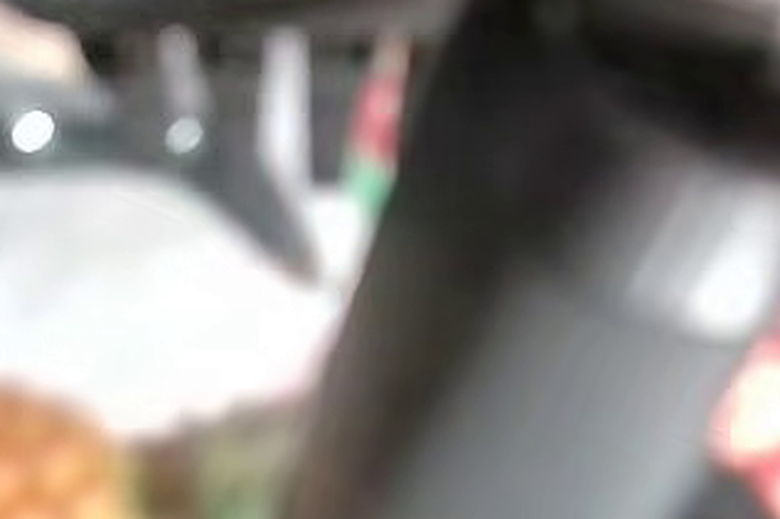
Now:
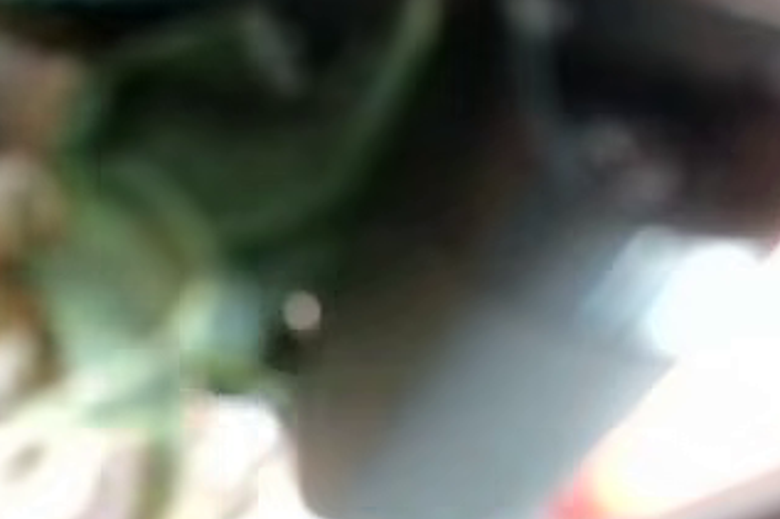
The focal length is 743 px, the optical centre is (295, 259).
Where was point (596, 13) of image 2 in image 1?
on the gripper
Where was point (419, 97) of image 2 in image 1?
on the gripper
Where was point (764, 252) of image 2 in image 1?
on the gripper
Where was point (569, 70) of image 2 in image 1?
on the gripper
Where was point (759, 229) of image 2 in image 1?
on the gripper
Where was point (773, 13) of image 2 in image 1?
on the gripper
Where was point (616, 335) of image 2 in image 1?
on the gripper
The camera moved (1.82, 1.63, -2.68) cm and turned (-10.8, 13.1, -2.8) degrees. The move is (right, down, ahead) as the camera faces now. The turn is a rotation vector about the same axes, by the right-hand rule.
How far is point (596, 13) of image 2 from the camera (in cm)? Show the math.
In image 1: it moves with the camera, so can't triangulate
Depth: about 4.5 cm
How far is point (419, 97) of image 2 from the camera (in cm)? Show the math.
In image 1: it moves with the camera, so can't triangulate
Depth: about 5.8 cm
